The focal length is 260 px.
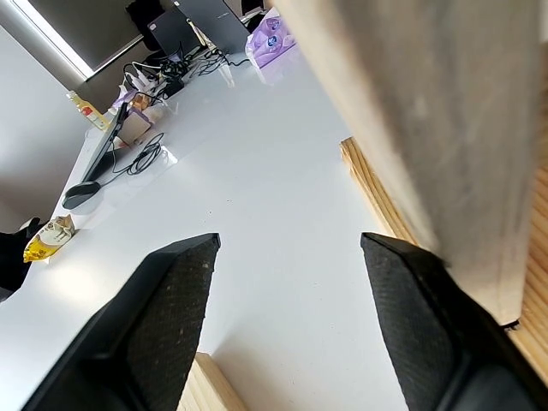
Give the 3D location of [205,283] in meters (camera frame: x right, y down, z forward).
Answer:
(-0.027, 0.021, 0.089)

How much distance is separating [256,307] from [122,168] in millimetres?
668

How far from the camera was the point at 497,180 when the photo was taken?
0.193ft

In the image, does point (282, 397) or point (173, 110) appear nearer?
point (282, 397)

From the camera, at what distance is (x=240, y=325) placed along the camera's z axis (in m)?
0.210

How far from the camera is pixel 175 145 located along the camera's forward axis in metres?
0.614

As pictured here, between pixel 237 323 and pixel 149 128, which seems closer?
pixel 237 323

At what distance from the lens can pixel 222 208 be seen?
0.342m

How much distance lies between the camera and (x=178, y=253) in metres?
0.073

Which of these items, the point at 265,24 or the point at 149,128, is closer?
the point at 265,24

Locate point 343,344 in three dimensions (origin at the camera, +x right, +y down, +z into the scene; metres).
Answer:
(0.038, 0.076, 0.163)

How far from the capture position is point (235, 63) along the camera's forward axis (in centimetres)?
82.0

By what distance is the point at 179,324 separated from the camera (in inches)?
2.74

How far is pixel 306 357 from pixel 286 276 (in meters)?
0.067

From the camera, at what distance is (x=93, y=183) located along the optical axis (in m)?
0.670

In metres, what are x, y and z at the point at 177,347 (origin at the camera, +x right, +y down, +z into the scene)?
(-0.028, 0.033, 0.069)

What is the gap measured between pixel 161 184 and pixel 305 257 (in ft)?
1.282

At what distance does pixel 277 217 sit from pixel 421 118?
0.752ft

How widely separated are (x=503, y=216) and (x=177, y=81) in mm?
1139

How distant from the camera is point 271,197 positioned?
307mm

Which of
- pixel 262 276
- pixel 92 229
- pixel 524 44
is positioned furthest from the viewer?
pixel 92 229

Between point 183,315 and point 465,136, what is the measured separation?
0.081 meters

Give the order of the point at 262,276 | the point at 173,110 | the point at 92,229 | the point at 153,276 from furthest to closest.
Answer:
the point at 173,110 → the point at 92,229 → the point at 262,276 → the point at 153,276
